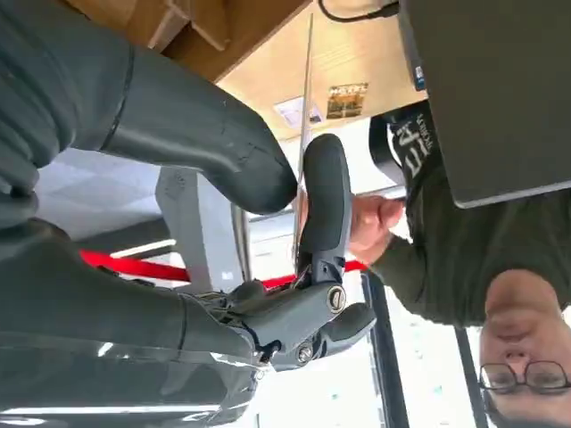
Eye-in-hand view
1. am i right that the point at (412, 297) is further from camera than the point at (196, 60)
Yes
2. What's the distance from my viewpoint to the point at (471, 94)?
Approximately 21.3 cm
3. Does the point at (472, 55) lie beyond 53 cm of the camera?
No
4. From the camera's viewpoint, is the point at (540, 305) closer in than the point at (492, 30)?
No
